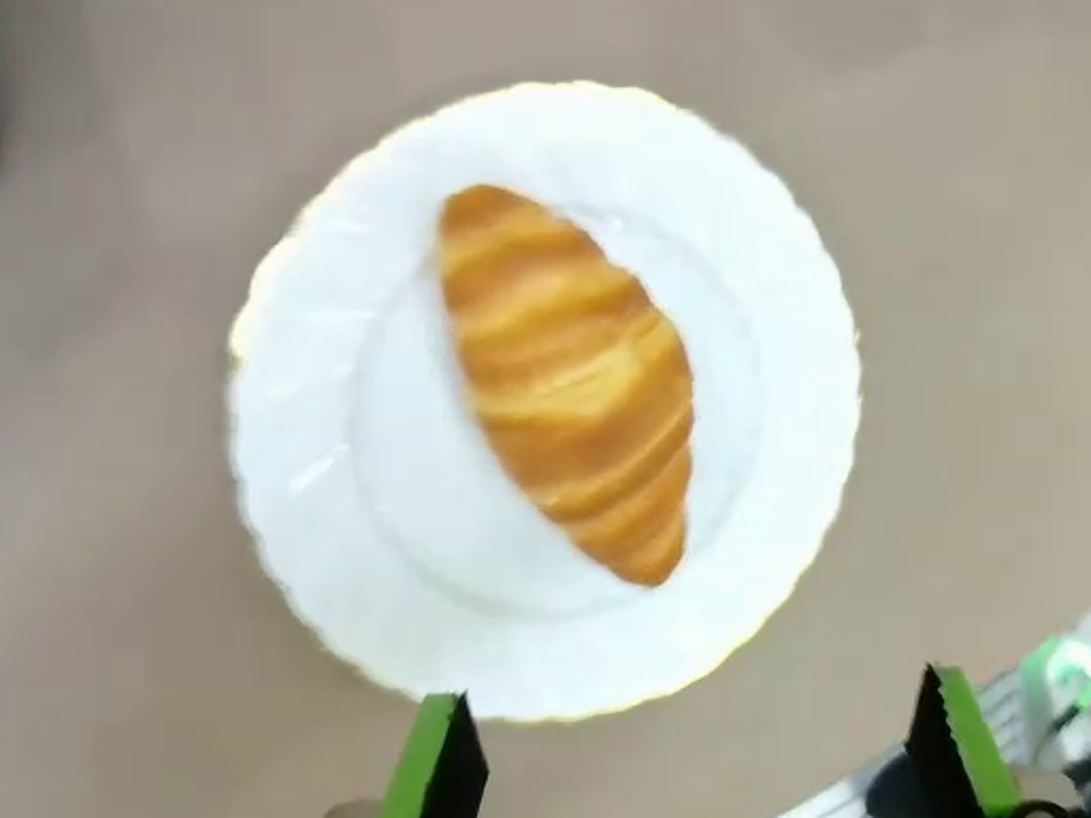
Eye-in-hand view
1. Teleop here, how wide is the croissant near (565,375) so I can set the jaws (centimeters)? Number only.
6.7
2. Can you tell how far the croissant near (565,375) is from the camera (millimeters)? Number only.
221
